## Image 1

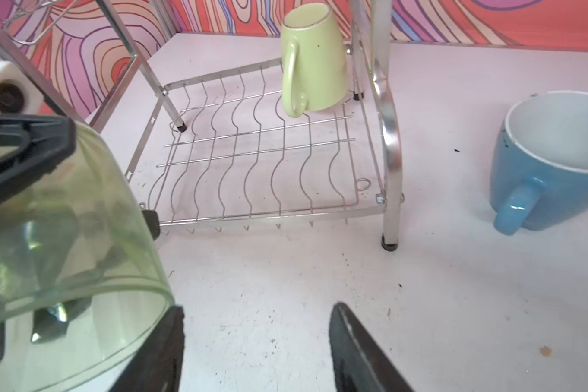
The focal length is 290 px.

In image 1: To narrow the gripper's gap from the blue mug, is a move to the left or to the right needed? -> right
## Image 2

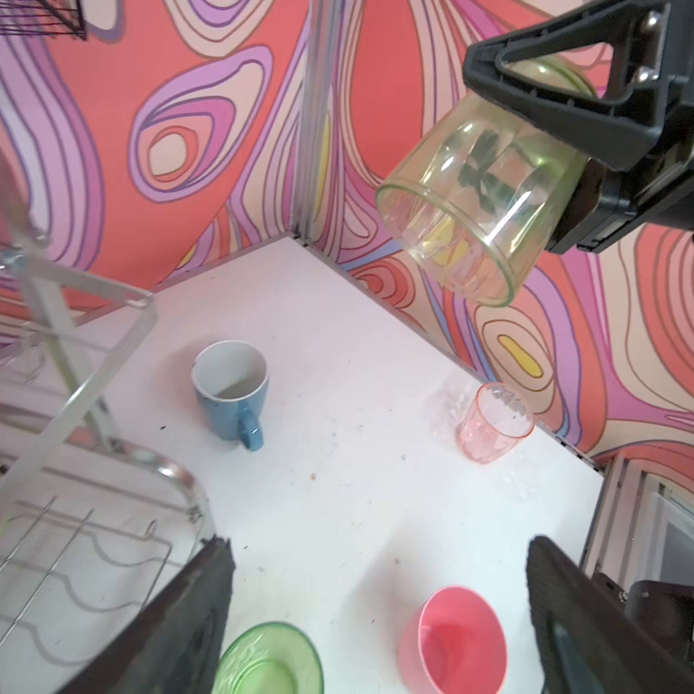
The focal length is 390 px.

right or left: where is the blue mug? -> left
